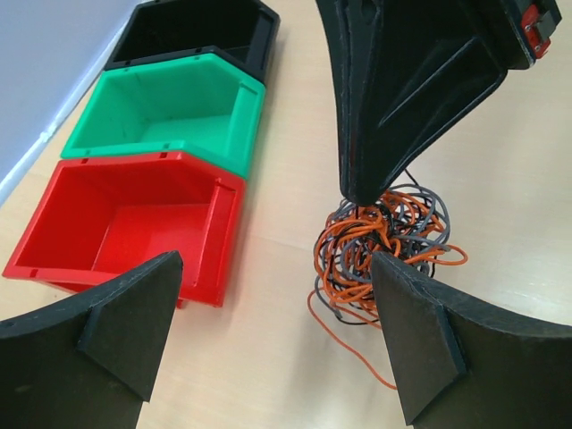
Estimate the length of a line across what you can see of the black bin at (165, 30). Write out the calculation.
Actual size ≈ 18.1 cm
Opposite edges: (125, 30), (273, 42)
Size in pixels = √((273 − 125)² + (42 − 30)²) = 148 px
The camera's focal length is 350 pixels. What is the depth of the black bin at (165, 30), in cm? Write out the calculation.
Depth = focal length × actual size / size in pixels = 350 × 18.1 / 148 = 42.8 cm
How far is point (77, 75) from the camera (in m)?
0.544
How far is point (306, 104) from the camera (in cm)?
39.3
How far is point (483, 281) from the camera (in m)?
0.262
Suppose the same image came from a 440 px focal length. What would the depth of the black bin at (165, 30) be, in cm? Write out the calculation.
Depth = focal length × actual size / size in pixels = 440 × 18.1 / 148 = 53.8 cm
